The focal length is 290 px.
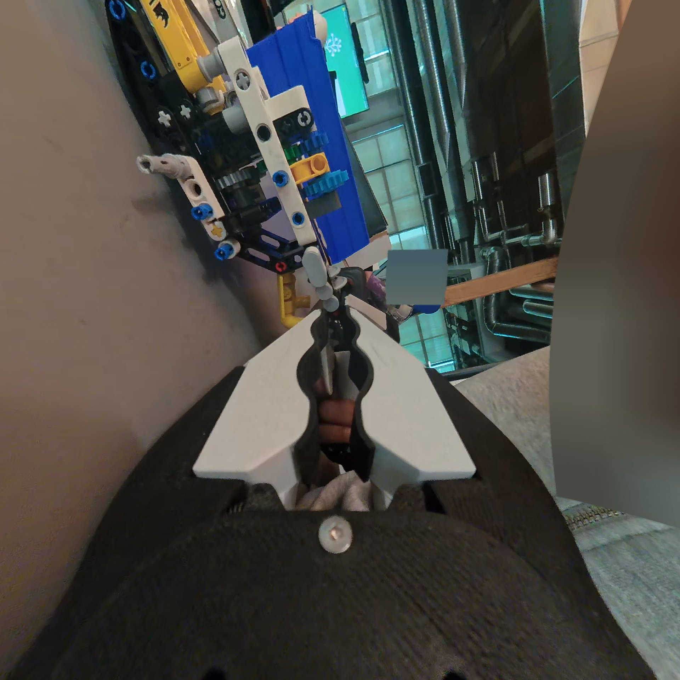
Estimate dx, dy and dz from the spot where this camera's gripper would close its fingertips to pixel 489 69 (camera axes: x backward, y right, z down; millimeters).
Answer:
(-3409, 1868, -3366)

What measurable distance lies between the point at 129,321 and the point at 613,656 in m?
0.12

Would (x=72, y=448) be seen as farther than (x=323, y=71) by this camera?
No

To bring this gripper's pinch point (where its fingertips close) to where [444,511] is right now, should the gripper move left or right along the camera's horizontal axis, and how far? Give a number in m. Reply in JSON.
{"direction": "right", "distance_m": 0.021}

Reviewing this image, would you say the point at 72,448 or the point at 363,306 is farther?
the point at 363,306

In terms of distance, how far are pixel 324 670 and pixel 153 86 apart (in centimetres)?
16.4

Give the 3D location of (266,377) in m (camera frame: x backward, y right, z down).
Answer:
(-0.091, -0.023, 0.012)

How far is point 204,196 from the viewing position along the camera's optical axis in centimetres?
11.2

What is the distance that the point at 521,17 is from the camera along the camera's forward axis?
2906 mm

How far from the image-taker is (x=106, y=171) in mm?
88

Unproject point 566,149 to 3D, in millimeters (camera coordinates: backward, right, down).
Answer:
(-2197, 1747, -1468)

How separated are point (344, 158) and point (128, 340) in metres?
0.40

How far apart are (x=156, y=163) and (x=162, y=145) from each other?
4.0 cm

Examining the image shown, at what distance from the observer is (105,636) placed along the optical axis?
0.04 m

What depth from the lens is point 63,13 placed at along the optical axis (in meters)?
0.09

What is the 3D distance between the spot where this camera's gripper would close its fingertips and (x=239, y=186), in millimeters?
73

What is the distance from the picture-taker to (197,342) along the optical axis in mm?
110

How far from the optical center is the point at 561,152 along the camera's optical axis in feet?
7.38

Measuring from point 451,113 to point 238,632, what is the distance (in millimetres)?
6084

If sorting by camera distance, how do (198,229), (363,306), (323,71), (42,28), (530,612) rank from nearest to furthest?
(530,612), (42,28), (198,229), (363,306), (323,71)

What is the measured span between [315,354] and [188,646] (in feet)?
0.25

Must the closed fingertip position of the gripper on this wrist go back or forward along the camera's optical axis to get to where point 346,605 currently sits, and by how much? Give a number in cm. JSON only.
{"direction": "back", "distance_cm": 11.0}

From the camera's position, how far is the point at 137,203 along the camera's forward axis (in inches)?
3.86

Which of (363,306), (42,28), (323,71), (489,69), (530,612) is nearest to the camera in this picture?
(530,612)

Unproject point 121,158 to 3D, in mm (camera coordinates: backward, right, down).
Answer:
(-96, -73, -61)

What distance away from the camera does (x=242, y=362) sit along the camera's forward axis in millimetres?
143
